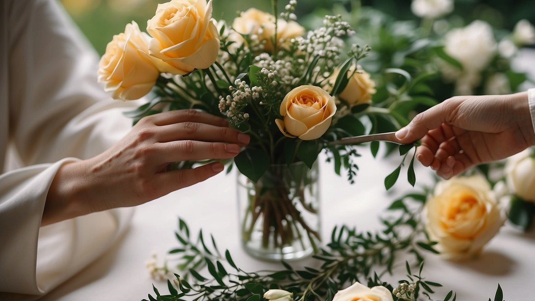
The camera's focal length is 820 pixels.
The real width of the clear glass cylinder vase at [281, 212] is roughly 8.7 centimetres.
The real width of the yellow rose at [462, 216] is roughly 8.2 centimetres.
